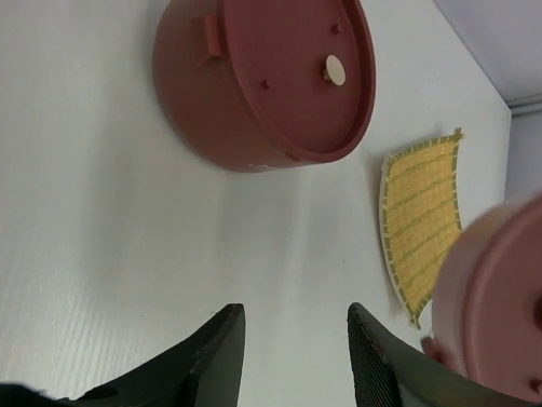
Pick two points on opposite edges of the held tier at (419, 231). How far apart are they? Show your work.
Physical size ≈ 24.6 cm
Opposite edges: (417, 327), (422, 140)
Size in pixels = sqrt((422 - 417)^2 + (327 - 140)^2) = 187 px
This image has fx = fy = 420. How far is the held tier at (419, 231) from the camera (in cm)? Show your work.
Depth = focal length * physical size / size in pixels = 420 * 24.6 / 187 = 55.3 cm
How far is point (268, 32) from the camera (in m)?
0.256
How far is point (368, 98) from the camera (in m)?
0.321
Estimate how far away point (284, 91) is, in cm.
26.9
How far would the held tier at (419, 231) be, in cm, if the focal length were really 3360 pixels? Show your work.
Depth = focal length * physical size / size in pixels = 3360 * 24.6 / 187 = 442.0 cm
